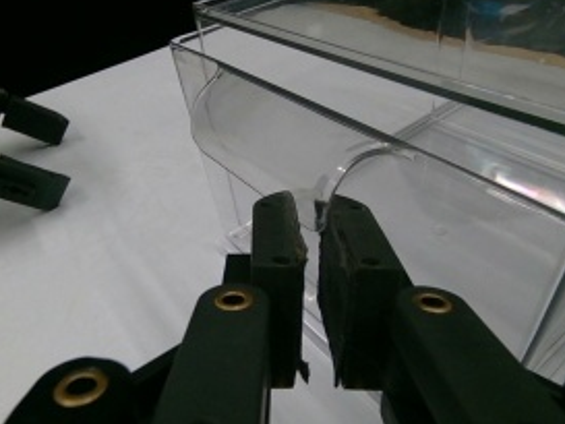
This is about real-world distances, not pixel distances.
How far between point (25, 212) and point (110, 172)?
5.7cm

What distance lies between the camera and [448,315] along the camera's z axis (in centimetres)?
6.8

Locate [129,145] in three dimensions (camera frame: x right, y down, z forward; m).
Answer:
(-0.112, -0.049, 0.327)

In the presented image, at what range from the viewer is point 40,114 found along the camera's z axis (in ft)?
1.042

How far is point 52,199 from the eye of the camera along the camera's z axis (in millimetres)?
265

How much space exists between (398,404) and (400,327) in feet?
0.042

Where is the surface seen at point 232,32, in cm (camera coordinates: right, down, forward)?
(-1.7, -6.3, 15.6)

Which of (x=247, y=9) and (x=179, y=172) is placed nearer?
(x=247, y=9)

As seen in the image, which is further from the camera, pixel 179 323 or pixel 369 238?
pixel 179 323

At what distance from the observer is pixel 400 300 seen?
0.072m

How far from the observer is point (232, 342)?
6.2 cm

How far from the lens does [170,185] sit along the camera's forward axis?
0.927ft

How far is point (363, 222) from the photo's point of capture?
9.1 cm

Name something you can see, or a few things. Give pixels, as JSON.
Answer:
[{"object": "clear box", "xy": [452, 156]}]

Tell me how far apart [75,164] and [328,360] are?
0.233 m

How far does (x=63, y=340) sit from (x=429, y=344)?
0.184m

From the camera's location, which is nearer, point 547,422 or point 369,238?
point 547,422

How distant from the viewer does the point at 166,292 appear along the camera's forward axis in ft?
0.695
